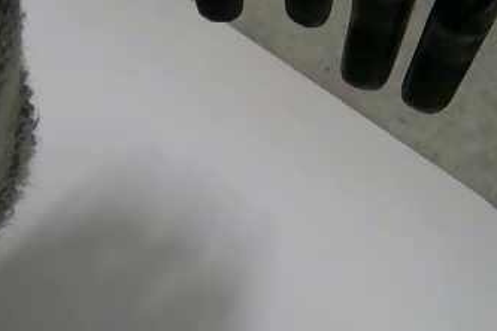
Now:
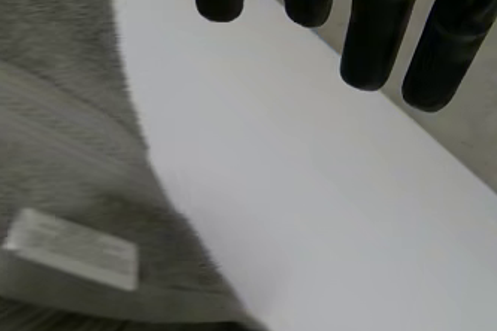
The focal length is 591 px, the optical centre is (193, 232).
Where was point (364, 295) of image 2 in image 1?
[252, 247]
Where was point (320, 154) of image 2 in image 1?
[172, 94]
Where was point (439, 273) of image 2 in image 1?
[330, 208]
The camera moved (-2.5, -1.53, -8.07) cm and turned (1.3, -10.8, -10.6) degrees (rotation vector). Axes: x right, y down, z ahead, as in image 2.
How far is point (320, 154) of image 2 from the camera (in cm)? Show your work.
Same point in image 1: (172, 94)
Lens distortion: small
With the camera's turn undone = (172, 94) rotated by (-1.3, 10.8, 10.6) degrees = (308, 115)
Disparity in y = 115 − 154 = -39 px
Pixels from centre = 115 − 232 = -117 px
Depth = (focal length × move down − pixels from centre × move ahead) / disparity = (591 × (-1.53) − (-117) × (-8.07)) / (-39) = (-904.23 − 944.19) / (-39) = -1848.42 / (-39) = 47.4 cm
